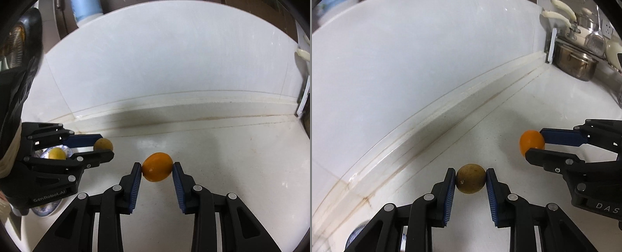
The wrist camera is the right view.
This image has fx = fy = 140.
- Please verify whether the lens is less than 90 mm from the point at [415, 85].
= No.
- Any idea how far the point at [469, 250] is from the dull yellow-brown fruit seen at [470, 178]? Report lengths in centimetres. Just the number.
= 10.8
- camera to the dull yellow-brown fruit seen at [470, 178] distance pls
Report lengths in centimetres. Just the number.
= 10.6
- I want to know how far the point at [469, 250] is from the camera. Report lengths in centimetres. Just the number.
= 11.2
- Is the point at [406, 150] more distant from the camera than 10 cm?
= Yes.
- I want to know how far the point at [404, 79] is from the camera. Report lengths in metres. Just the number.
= 0.155
